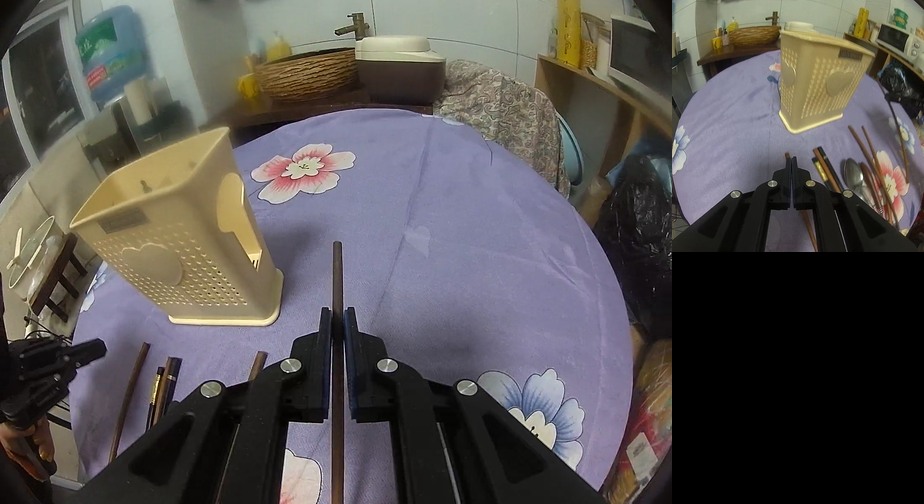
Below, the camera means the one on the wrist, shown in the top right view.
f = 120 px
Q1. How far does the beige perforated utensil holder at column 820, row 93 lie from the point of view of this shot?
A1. 15.7 cm.

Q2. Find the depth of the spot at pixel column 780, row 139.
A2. About 19.5 cm.

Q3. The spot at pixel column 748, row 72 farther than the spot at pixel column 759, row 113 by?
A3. 10.7 cm.

